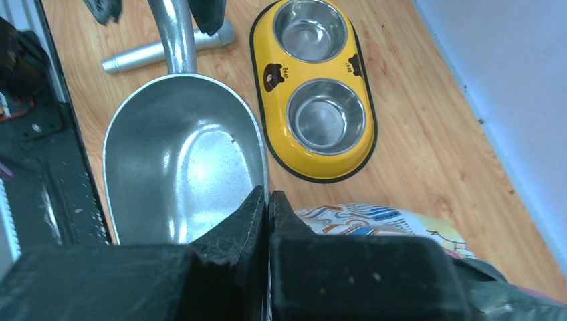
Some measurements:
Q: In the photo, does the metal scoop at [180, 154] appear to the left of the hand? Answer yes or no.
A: yes
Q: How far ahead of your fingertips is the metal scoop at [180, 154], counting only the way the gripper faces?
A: 2.2 centimetres
